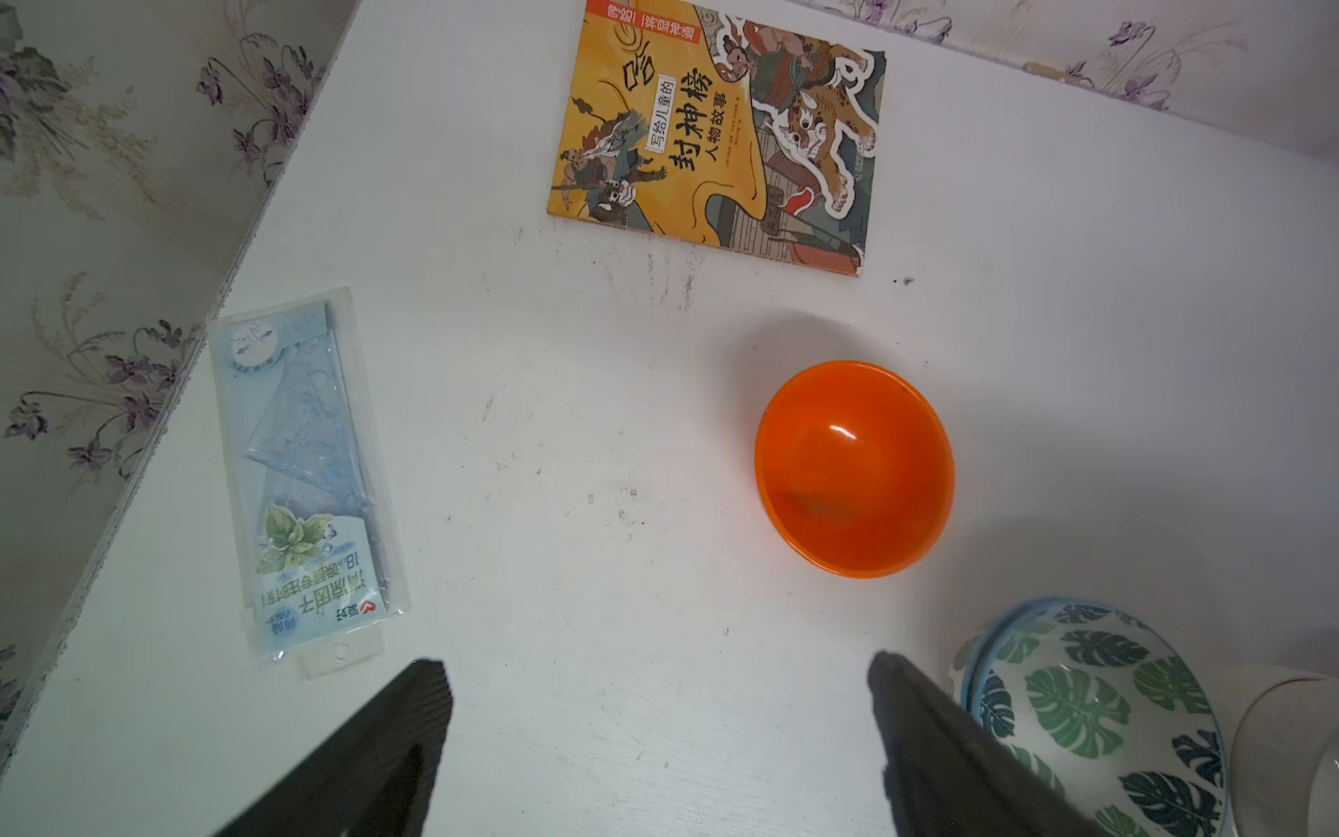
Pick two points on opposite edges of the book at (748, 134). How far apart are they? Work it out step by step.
Physical size ≈ 23.0 cm
Endpoints: (568, 97), (875, 160)
Size in pixels = √((875 − 568)² + (160 − 97)²) = 313 px
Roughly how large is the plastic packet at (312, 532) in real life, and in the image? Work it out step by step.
Physical size ≈ 21.7 cm
Endpoints: (270, 308), (338, 669)
Size in pixels = √((338 − 270)² + (669 − 308)²) = 367 px
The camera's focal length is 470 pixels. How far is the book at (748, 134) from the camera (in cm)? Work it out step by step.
Distance = focal length × physical size ÷ size in pixels = 470 × 23.0 ÷ 313 = 34.5 cm
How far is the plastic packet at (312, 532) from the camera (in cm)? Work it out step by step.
Distance = focal length × physical size ÷ size in pixels = 470 × 21.7 ÷ 367 = 27.8 cm
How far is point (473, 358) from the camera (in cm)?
31.3
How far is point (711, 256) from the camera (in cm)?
33.8
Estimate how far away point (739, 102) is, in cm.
35.0
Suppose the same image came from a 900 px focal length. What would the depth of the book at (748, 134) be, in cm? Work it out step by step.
Distance = focal length × physical size ÷ size in pixels = 900 × 23.0 ÷ 313 = 66.1 cm
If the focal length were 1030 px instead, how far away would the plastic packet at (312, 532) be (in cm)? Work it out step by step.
Distance = focal length × physical size ÷ size in pixels = 1030 × 21.7 ÷ 367 = 60.9 cm
